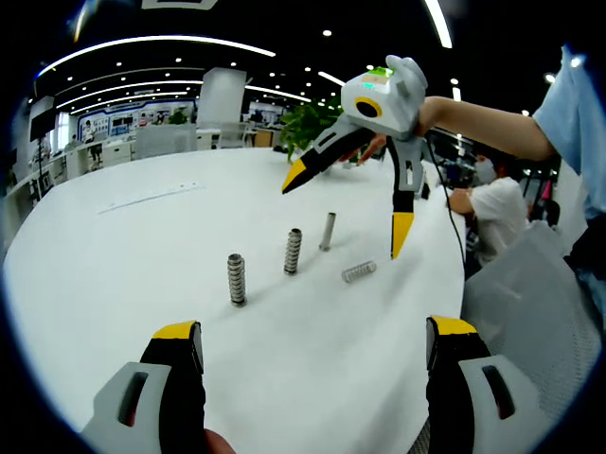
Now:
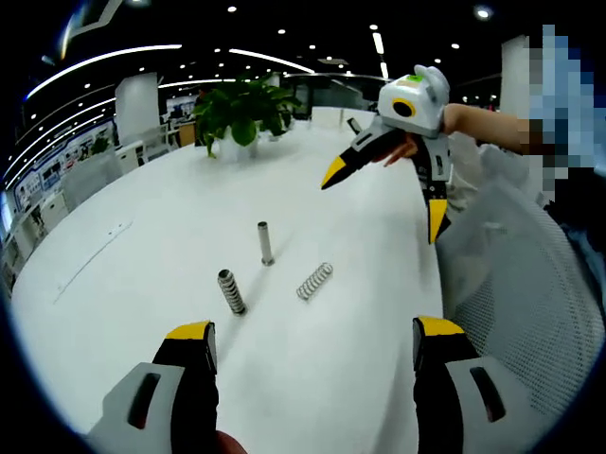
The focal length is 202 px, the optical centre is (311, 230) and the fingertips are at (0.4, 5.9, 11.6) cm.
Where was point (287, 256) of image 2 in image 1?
[341, 250]
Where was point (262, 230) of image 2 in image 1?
[331, 218]
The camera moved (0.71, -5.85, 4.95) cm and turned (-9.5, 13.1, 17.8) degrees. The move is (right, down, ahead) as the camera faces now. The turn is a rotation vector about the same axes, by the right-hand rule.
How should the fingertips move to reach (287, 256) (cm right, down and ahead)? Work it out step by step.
In image 1: (341, 250)
Lens distortion: small
Without the rotation = (341, 250) rotated by (9.5, -13.1, -17.8) degrees = (295, 214)
Shift in y = 214 − 256 = -42 px
Pixels from centre = 214 − 230 = -16 px
Depth = (focal length × move down − pixels from centre × move ahead) ÷ shift = (202 × (-5.85) − (-16) × 4.95) ÷ (-42) = (-1181.7 − (-79.2)) ÷ (-42) = -1102.5 ÷ (-42) = 26.2 cm
Right of the camera ≈ -3.2 cm
Down from the camera ≈ 3.5 cm
From the fingertips = (right, down, depth) − fingertips = (-3.2, 3.5, 26.2) − (0.4, 5.9, 11.6) = (-3.6, -2.4, 14.6) cm
Is that point where the fingertips would close? no
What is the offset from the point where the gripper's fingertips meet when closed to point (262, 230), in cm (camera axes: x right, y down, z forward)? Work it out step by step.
In image 1: (331, 218)
Lens distortion: small
Without the rotation = (331, 218) rotated by (9.5, -13.1, -17.8) degrees = (275, 185)
Shift in y = 185 − 230 = -45 px
Pixels from centre = 185 − 230 = -45 px
Depth = (focal length × move down − pixels from centre × move ahead) ÷ shift = (202 × (-5.85) − (-45) × 4.95) ÷ (-45) = (-1181.7 − (-222.75)) ÷ (-45) = -958.95 ÷ (-45) = 21.3 cm
Right of the camera = (x − centre x) × depth ÷ focal length = (262 − 311) × 21.3 ÷ 202 = -5.2 cm
Down from the camera = (y − centre y) × depth ÷ focal length = (230 − 230) × 21.3 ÷ 202 = 0.0 cm
From the fingertips = (right, down, depth) − fingertips = (-5.2, 0.0, 21.3) − (0.4, 5.9, 11.6) = (-5.6, -5.9, 9.7) cm
Is that point where the fingertips would close? no
